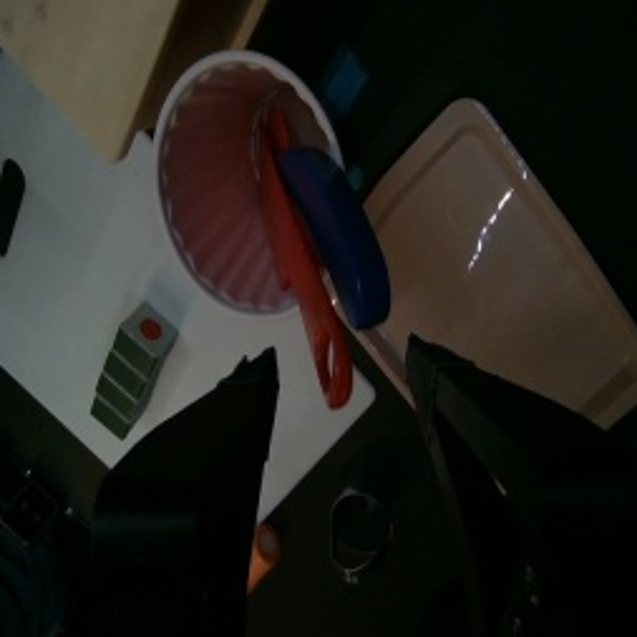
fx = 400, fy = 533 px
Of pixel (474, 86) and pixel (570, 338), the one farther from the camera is pixel (570, 338).
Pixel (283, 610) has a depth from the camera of 18.2 in.
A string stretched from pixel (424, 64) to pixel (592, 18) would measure 3.8 in.
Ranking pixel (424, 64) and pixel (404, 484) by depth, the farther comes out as pixel (404, 484).
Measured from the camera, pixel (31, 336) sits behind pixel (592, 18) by 7.0 in.
